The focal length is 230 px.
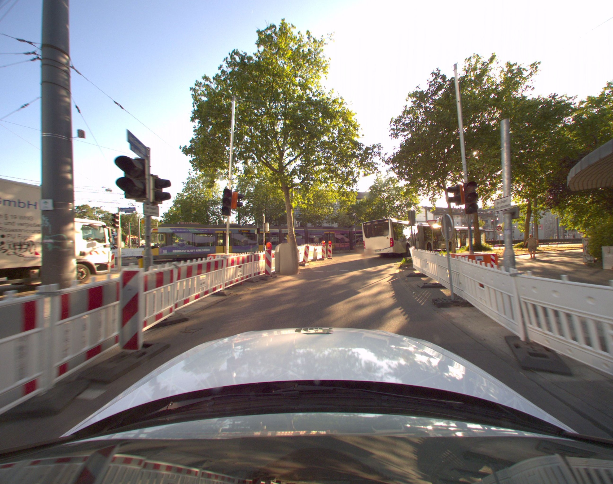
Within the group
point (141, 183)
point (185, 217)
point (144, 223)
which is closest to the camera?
point (141, 183)

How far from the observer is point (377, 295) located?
655 cm

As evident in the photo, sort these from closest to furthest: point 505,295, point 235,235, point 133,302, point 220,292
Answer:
point 133,302
point 505,295
point 220,292
point 235,235

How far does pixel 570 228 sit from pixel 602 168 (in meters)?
35.5

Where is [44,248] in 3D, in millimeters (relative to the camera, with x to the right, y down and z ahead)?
(-7367, 226, 6344)

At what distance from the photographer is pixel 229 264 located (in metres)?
6.88

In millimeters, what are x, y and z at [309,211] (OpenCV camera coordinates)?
(-345, -5944, 47248)

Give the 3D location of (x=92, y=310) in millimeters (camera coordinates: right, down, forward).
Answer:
(-2539, 800, 2665)

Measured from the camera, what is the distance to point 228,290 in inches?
262

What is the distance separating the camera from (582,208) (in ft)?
39.7

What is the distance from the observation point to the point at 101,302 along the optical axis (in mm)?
2775

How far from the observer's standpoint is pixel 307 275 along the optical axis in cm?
1044

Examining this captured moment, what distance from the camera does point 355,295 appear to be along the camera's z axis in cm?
669

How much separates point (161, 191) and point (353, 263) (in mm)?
12221

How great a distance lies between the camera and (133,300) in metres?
2.96

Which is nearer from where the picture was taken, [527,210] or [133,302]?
[133,302]

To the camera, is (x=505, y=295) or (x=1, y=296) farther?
(x=1, y=296)

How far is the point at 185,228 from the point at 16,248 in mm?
14016

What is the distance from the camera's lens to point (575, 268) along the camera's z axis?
918 centimetres

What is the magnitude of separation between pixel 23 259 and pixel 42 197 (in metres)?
2.15

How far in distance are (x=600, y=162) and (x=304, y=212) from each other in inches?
1649

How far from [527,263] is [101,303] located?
15925 mm

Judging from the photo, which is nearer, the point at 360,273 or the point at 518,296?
the point at 518,296
